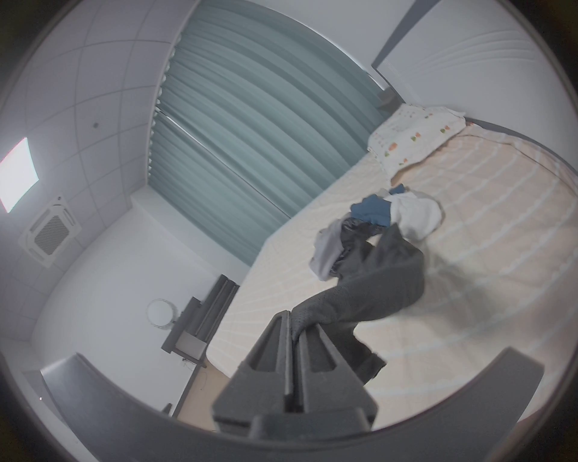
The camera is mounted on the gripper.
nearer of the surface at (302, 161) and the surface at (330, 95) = the surface at (330, 95)
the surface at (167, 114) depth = 1.5 metres
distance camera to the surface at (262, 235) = 2.4 metres
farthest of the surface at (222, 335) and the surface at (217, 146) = the surface at (217, 146)
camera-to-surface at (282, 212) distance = 2.0 metres
